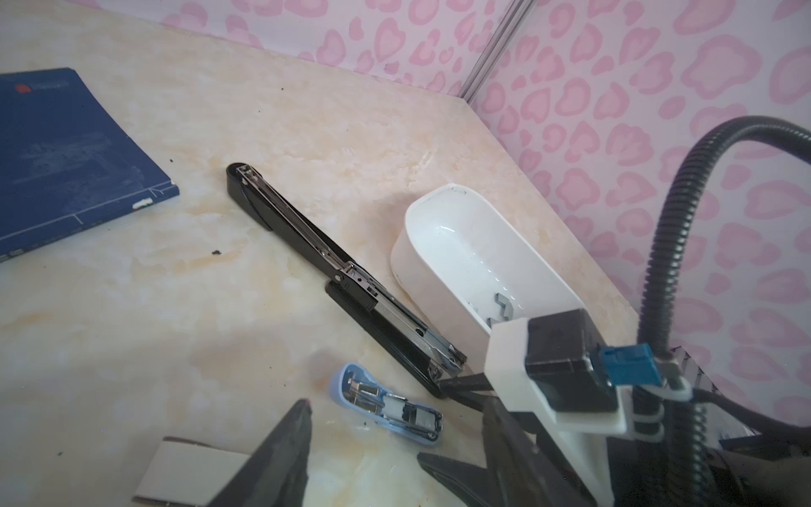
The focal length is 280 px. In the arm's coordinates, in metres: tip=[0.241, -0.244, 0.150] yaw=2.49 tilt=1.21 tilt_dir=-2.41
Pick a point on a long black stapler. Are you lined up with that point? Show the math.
Long black stapler: at (412, 342)
Where the gripper would land if lowered straight down: (296, 465)
Error right in the image: about 0.086 m
Error up in the image: about 0.090 m
Image right, in the arm's axes = (cos(yaw), sin(yaw)) = (cos(2.49), sin(2.49)) = (-0.795, 0.606)
Image up, in the arm's axes = (-sin(yaw), cos(yaw)) = (-0.606, -0.795)
Move = error right * image right + error up * image up = 0.086 * (-0.795, 0.606) + 0.090 * (-0.606, -0.795) = (-0.123, -0.019) m
Target = tip + move = (0.241, -0.244) + (-0.123, -0.019) = (0.118, -0.263) m
Length of the move = sqrt((-0.123)^2 + (-0.019)^2) = 0.124 m
Lined up (within 0.02 m)? 0.124 >= 0.02, so no
